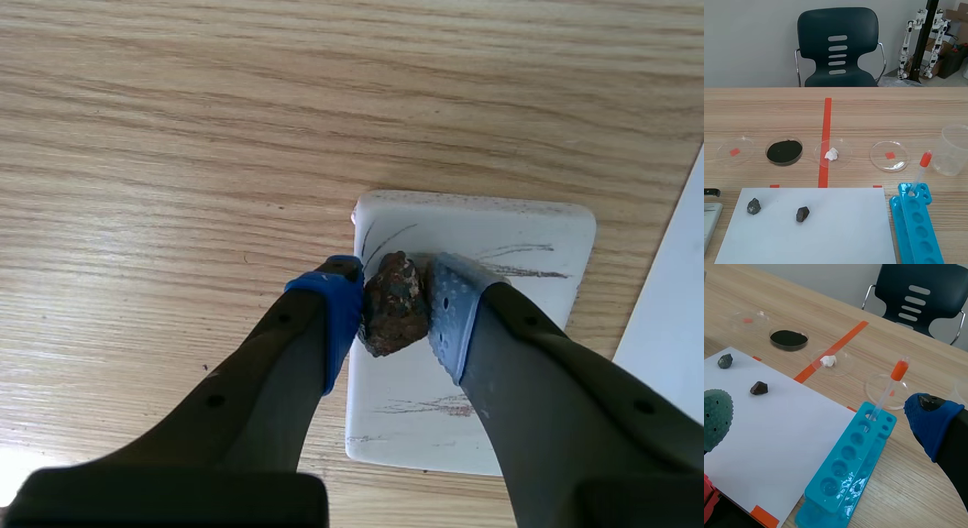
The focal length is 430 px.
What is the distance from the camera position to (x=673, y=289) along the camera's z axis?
130mm

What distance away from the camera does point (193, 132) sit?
0.121 m

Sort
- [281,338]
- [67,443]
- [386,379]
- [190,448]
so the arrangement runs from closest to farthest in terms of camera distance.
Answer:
1. [190,448]
2. [281,338]
3. [386,379]
4. [67,443]

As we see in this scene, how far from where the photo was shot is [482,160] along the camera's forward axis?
11.7 centimetres

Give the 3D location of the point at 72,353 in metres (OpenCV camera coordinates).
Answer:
(-0.110, 0.032, 0.166)

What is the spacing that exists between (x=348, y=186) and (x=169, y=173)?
0.053 m

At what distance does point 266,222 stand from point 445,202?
54 mm

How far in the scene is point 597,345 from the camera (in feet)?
0.467

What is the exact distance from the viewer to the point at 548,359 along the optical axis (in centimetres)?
8.7

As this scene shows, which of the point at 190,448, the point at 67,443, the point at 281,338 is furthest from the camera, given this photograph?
the point at 67,443

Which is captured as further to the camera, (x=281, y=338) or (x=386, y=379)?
(x=386, y=379)

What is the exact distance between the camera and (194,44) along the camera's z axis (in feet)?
0.362

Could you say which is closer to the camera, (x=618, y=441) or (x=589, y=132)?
(x=618, y=441)

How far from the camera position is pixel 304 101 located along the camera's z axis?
11.5 cm

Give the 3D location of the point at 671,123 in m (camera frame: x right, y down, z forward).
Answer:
(0.080, -0.038, 0.109)

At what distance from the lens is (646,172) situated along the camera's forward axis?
0.115 m

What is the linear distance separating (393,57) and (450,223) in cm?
4.4

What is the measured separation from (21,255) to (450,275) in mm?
143

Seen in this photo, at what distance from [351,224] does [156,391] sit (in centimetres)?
10.8

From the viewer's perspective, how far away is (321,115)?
0.116 metres

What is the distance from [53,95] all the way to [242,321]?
0.087m

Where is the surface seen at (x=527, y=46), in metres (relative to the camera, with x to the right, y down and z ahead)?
(0.042, -0.055, 0.104)

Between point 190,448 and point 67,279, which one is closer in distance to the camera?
point 190,448
